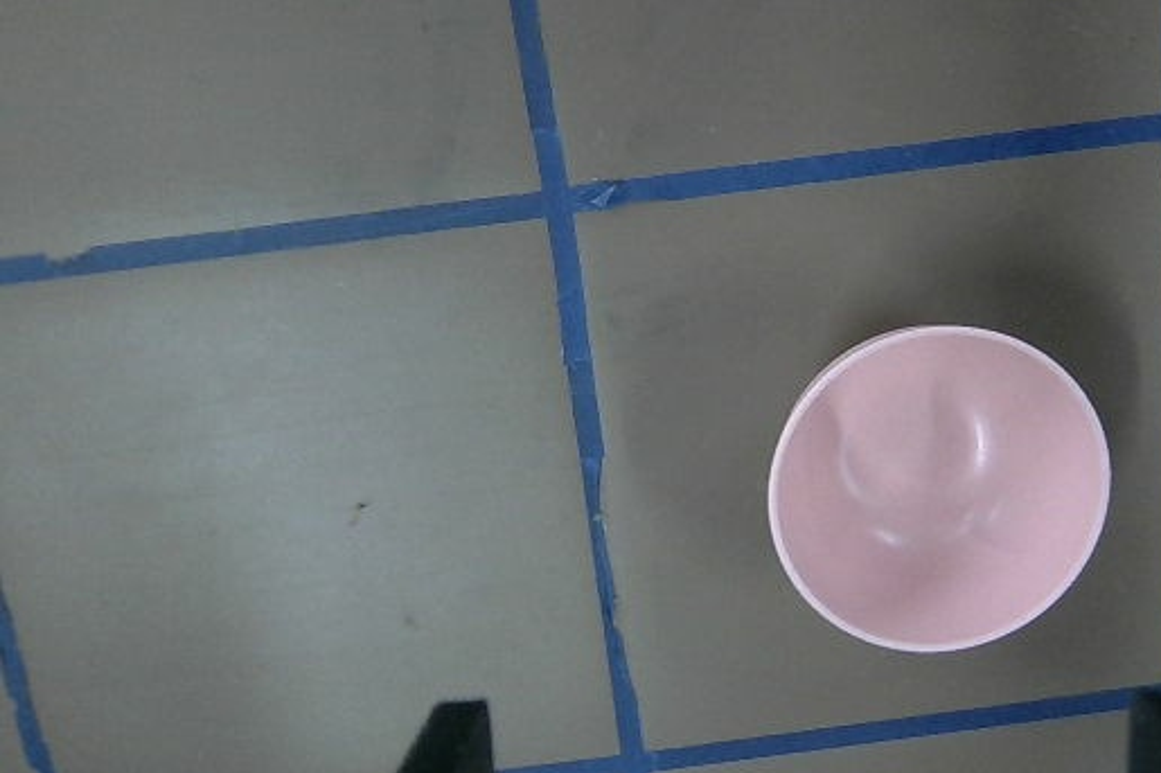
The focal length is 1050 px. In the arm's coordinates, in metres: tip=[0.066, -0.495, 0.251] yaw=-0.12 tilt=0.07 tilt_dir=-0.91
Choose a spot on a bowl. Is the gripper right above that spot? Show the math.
Bowl: at (938, 485)
Spot straight below the gripper: (730, 395)
Gap right in the picture ≈ 0.082 m
Gap up in the picture ≈ -0.039 m
Picture right, in the arm's axes = (cos(yaw), sin(yaw)) = (cos(-0.12), sin(-0.12)) = (0.993, -0.120)
Picture up, in the arm's axes = (-sin(yaw), cos(yaw)) = (0.120, 0.993)
Move = gap right × picture right + gap up × picture up = 0.082 × (0.993, -0.120) + (-0.039) × (0.120, 0.993) = (0.077, -0.049) m
Goal = tip + move = (0.066, -0.495) + (0.077, -0.049) = (0.143, -0.544) m
Length of the move = √(0.077² + (-0.049)²) = 0.091 m
Lined up (within 0.02 m)? 0.091 ≥ 0.02, so no
